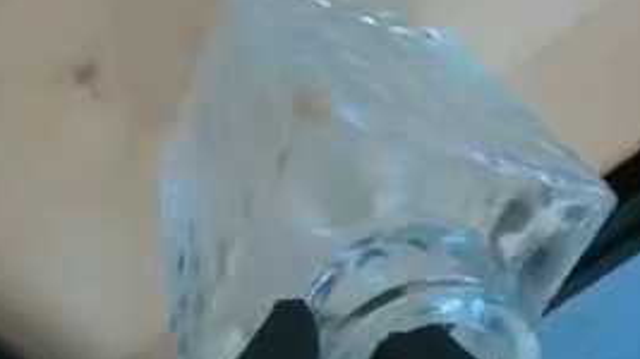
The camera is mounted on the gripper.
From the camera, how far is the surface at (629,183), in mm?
~230 mm
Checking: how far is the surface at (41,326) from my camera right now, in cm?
~21.3 cm
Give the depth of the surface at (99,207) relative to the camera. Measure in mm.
~196 mm
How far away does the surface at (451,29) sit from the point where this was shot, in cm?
~19.1 cm
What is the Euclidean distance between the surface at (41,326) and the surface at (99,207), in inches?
~1.7 in
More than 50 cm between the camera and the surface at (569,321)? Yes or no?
No
